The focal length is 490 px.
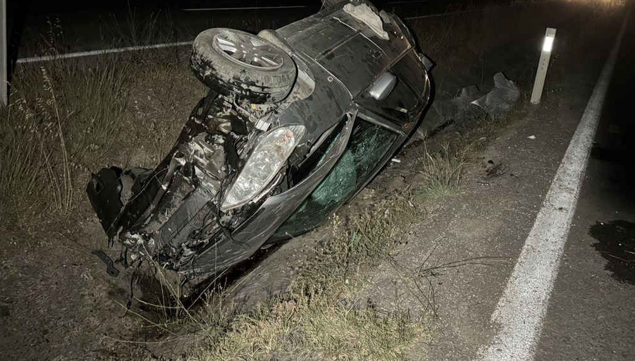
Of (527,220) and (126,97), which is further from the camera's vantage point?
(126,97)

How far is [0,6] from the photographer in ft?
12.7

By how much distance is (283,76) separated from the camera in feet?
9.34

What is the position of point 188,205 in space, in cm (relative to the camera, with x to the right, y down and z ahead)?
(-81, 15, 305)

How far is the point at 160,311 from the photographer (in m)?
3.65

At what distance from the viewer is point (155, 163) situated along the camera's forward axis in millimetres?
4874

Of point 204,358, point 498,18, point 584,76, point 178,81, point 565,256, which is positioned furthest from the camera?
point 498,18

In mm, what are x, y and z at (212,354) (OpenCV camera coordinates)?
(-533, 884, 2501)

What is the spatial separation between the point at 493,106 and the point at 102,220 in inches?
211

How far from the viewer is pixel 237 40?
10.1ft

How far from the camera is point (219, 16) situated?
32.5 feet

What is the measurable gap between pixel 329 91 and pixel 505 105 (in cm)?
442

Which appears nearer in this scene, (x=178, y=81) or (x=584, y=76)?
(x=178, y=81)

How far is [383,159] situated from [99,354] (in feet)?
8.14

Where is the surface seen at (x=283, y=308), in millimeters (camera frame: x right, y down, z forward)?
(-190, 702, 2696)

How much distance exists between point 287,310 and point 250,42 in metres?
1.68

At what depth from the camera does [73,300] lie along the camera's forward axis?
3.59 metres

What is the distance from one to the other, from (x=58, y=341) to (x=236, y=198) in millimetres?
1610

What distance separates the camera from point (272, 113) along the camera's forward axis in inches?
114

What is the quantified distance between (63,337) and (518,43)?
12040mm

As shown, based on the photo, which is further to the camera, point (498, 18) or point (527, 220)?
point (498, 18)

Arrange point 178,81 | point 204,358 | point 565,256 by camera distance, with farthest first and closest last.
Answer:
point 178,81
point 565,256
point 204,358

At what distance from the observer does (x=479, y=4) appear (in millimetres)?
17816
